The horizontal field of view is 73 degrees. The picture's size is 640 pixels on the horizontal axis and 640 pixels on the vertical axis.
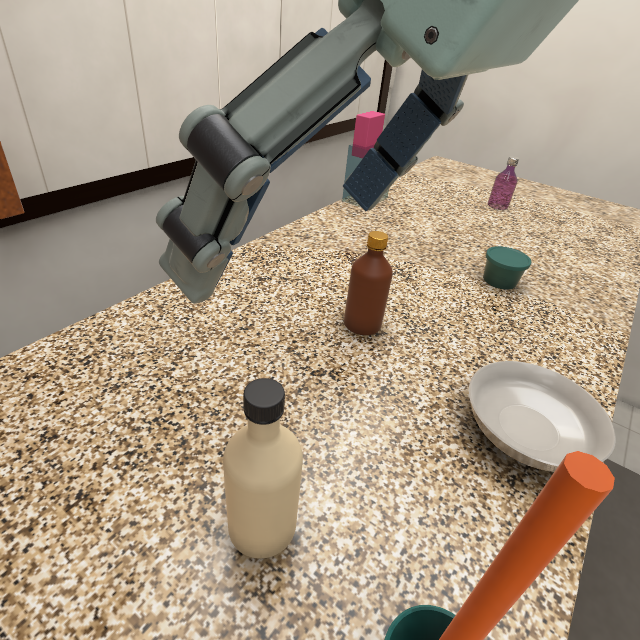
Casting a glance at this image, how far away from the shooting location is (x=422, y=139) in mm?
252

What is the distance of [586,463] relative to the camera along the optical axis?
5.88 inches

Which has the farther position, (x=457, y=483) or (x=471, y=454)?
(x=471, y=454)

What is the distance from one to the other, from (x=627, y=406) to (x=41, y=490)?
2.243 metres

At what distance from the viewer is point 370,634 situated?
385 millimetres

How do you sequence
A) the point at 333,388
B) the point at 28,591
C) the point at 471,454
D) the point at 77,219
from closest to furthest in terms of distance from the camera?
the point at 28,591, the point at 471,454, the point at 333,388, the point at 77,219

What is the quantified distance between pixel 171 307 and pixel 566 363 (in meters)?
0.667

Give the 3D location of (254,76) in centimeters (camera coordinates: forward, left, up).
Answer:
(124.5, 18.8, 69.8)

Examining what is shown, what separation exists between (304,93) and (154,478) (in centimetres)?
46.9

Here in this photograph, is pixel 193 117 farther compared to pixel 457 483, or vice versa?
pixel 457 483

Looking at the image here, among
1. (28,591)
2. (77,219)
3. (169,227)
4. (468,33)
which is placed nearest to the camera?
(468,33)

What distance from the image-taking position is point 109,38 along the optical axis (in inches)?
35.18

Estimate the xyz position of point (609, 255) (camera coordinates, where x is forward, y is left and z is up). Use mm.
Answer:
(1068, -712, 159)

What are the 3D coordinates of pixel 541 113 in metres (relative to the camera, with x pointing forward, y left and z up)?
(1.657, -0.845, 0.788)

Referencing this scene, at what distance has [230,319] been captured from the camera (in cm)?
73.2

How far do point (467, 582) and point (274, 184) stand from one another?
138.0cm

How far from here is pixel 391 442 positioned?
55.5 centimetres

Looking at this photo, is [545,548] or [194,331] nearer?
[545,548]

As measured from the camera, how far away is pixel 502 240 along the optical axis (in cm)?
108.5

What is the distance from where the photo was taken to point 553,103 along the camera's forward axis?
1.621m

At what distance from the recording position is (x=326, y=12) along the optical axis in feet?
4.519

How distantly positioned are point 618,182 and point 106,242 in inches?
69.14

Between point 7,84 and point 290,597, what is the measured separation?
0.952m
